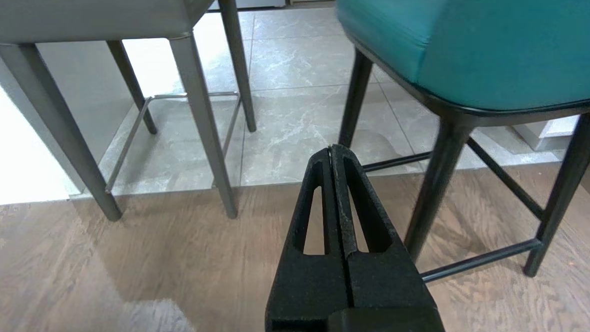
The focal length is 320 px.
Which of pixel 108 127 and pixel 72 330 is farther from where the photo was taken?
pixel 108 127

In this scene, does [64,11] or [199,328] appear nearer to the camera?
[64,11]

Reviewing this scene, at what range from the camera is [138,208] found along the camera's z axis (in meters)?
0.98

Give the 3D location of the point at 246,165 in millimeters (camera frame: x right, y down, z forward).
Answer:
(-165, -2, 1109)

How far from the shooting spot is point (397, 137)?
118.5cm

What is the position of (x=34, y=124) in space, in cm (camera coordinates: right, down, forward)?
(-68.8, -11.0, 87.0)

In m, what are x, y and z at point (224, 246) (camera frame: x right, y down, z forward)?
(-0.190, 0.218, 0.877)

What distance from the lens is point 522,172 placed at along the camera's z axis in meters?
1.02

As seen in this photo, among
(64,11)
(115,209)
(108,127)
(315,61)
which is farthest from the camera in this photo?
(315,61)

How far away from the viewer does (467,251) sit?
83.2cm

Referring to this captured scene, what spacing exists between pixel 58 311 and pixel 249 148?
693 millimetres

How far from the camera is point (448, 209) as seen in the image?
932mm

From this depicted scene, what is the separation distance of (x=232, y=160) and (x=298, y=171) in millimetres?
239

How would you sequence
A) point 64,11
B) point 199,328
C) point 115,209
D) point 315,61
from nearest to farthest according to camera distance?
point 64,11
point 199,328
point 115,209
point 315,61

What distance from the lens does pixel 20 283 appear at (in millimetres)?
826

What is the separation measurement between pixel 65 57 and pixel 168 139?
394 millimetres

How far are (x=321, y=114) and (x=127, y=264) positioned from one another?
0.85m

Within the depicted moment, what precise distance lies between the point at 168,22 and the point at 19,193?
34.79 inches

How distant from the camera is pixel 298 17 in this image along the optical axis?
214.6 centimetres

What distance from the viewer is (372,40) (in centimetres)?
46.2

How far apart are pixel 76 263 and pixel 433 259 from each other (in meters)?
0.94

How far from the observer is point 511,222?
88.8 centimetres

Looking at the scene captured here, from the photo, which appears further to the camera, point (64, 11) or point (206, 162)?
point (206, 162)
